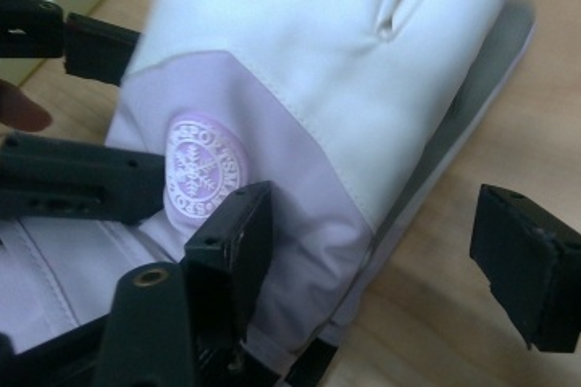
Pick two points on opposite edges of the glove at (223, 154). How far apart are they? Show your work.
Physical span ≈ 8.1 cm
Edges: (120, 99), (371, 234)
Apparent span = sqrt((371 - 120)^2 + (234 - 99)^2) = 285 px
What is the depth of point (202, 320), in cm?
6.6
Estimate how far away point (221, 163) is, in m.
0.090
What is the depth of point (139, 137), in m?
0.100
